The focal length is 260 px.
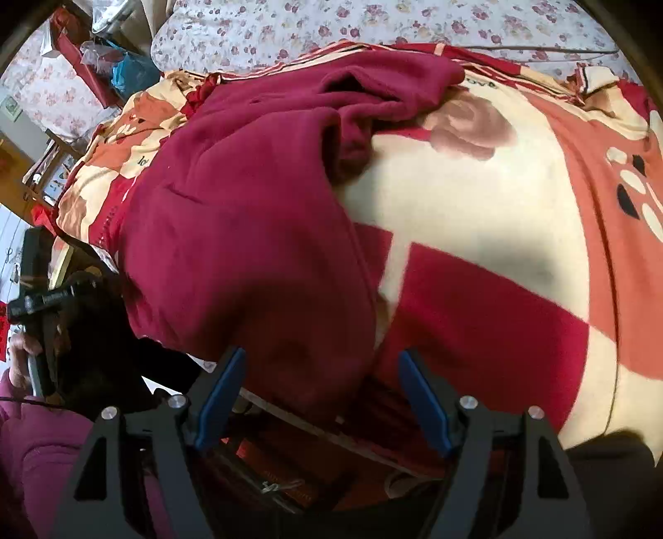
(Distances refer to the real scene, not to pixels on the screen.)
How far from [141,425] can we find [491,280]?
0.542 ft

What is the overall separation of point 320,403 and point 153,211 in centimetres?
23.9

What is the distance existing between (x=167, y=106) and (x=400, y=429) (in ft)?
2.535

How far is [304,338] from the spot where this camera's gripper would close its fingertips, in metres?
0.012

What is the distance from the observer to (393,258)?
132 millimetres

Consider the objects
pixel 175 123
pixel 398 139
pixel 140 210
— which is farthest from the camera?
pixel 175 123

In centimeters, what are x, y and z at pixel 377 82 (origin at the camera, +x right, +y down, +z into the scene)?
(4.5, -15.7, 14.8)

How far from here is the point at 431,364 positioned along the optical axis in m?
0.114

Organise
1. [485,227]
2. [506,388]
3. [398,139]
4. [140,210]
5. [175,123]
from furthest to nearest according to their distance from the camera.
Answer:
[175,123]
[140,210]
[398,139]
[485,227]
[506,388]

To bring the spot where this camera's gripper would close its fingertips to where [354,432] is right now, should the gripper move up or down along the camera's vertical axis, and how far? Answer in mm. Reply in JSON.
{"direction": "down", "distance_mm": 54}

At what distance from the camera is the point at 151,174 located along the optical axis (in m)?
0.266

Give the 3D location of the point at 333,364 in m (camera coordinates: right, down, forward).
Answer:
(0.007, 0.041, 0.126)

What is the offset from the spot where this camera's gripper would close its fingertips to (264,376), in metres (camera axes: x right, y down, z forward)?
(-0.035, 0.020, 0.015)

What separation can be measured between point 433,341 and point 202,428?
10.7cm

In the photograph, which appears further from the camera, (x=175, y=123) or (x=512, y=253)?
(x=175, y=123)

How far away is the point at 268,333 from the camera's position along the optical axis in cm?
14.1

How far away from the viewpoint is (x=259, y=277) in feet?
0.446

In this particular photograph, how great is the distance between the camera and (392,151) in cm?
15.8

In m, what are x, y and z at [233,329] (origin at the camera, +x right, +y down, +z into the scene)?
(-0.054, 0.029, 0.150)

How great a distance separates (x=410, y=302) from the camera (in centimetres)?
12.3

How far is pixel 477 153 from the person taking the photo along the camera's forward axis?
13.8 cm

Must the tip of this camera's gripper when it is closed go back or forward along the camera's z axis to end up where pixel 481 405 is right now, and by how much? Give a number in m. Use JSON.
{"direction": "back", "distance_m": 0.064}

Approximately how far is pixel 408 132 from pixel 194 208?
176 mm

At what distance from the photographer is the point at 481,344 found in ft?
0.343

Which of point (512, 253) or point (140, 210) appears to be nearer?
point (512, 253)

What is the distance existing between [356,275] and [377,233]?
0.107 feet

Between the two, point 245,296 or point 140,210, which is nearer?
point 245,296
